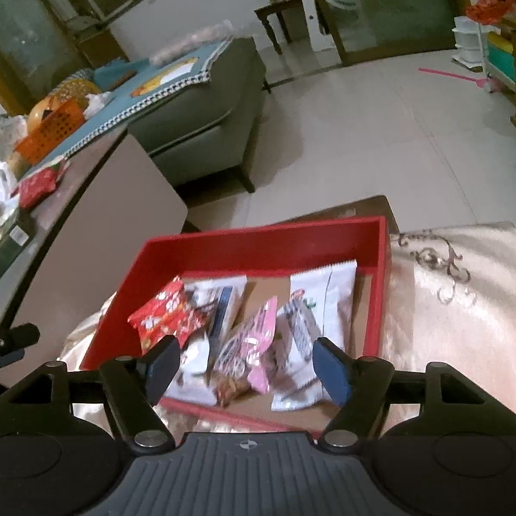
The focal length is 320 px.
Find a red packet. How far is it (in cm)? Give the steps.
Position in the image: (167, 317)
Edge pixels: (140, 343), (189, 302)
Apparent size = √((189 − 140)² + (343 − 302)²) = 64 px
Real size ≈ 6.5 cm
Depth = focal length × real size ÷ apparent size = 320 × 6.5 ÷ 64 = 32.5 cm
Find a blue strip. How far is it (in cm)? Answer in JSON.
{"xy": [220, 301], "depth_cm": 33.5}
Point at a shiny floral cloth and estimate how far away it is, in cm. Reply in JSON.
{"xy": [485, 314], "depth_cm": 22.3}
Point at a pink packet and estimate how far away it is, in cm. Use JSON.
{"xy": [253, 339], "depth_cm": 24.3}
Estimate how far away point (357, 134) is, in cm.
92.9
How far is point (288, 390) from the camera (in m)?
0.239
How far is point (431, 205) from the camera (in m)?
0.645
